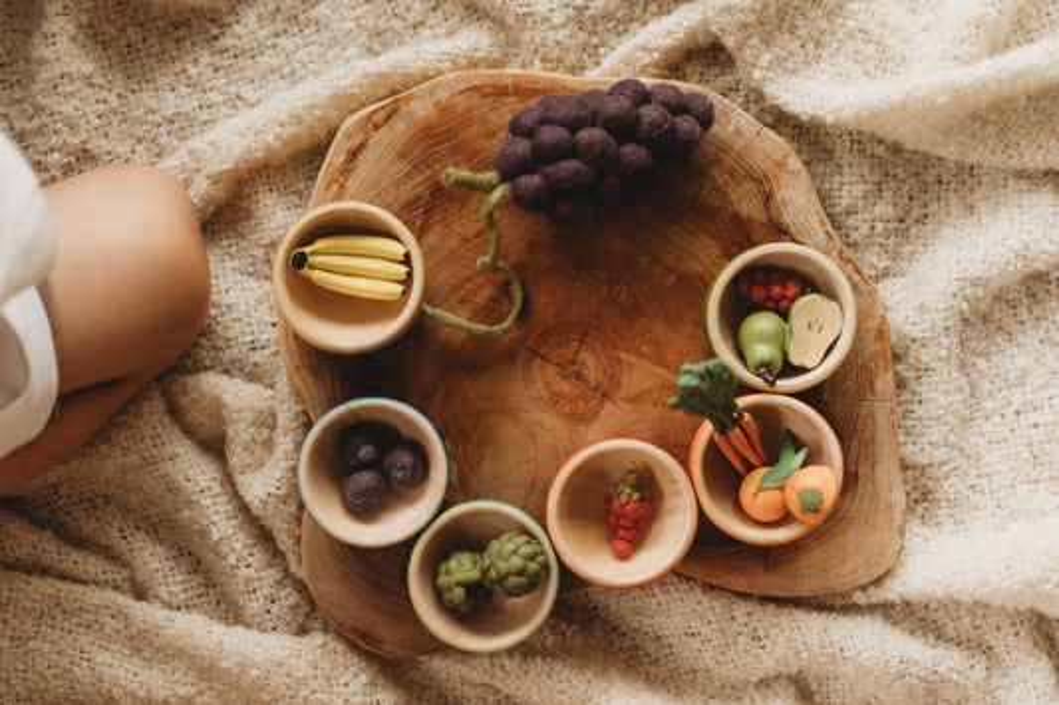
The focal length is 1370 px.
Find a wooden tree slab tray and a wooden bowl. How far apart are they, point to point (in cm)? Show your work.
Wooden tree slab tray: at (583, 340), depth ~ 66.4 cm
Wooden bowl: at (593, 513), depth ~ 66.2 cm
Gap across the image ~ 8.4 cm
Depth gap = 66.4 - 66.2 = 0.2 cm
Straight-line distance = sqrt(gap across the image**2 + depth gap**2) = sqrt(8.4**2 + 0.2**2) = 8.4 cm
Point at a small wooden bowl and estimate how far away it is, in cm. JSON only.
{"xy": [730, 479], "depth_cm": 66.1}
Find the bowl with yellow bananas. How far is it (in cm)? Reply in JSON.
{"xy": [348, 279], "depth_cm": 64.3}
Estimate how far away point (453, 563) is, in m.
0.639
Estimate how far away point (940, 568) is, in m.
0.679
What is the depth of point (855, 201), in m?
0.705
